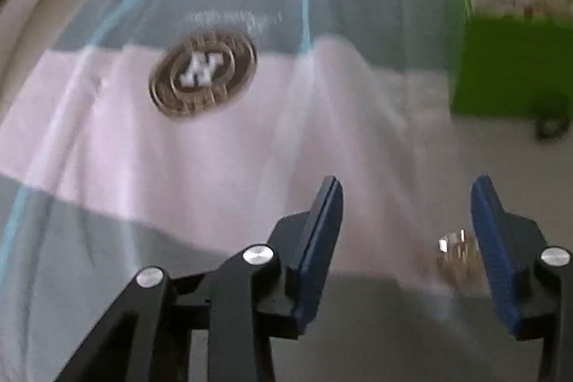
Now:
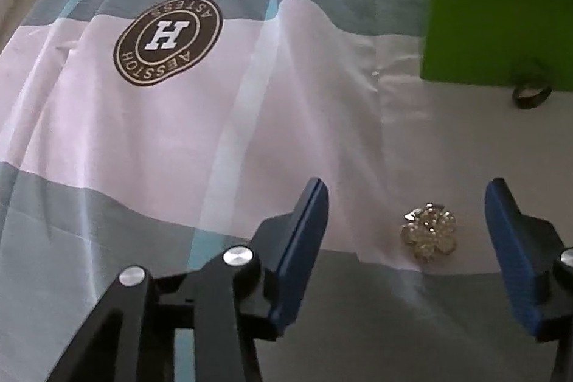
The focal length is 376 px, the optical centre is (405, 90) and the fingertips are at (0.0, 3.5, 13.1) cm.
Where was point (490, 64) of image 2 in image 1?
[513, 99]
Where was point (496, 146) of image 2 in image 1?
[519, 178]
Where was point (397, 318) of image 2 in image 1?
[433, 338]
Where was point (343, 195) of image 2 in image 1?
[380, 223]
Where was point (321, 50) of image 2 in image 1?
[355, 87]
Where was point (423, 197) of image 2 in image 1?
[454, 226]
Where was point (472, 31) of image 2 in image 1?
[499, 72]
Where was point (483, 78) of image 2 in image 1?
[506, 111]
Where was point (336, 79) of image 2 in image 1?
[370, 115]
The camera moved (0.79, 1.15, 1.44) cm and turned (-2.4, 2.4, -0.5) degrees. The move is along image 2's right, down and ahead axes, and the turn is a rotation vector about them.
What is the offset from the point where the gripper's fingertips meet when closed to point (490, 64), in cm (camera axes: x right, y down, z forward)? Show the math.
Match in image 1: (513, 99)
Lens distortion: too large to triangulate
Estimated depth ≈ 18.4 cm
Right of the camera = (x − centre x) × depth ÷ focal length = (490 − 405) × 18.4 ÷ 376 = 4.2 cm
Down from the camera = (y − centre y) × depth ÷ focal length = (64 − 90) × 18.4 ÷ 376 = -1.3 cm
Offset = (right, down, depth) − fingertips = (4.2, -1.3, 18.4) − (0.0, 3.5, 13.1) = (4.2, -4.8, 5.3) cm
Between the fingers? no
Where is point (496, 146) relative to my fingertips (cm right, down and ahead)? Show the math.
Match in image 1: (519, 178)
Lens distortion: too large to triangulate
Estimated depth ≈ 17.6 cm
Right of the camera ≈ 4.4 cm
Down from the camera ≈ 2.7 cm
Offset = (right, down, depth) − fingertips = (4.4, 2.7, 17.6) − (0.0, 3.5, 13.1) = (4.4, -0.8, 4.5) cm
Between the fingers? no
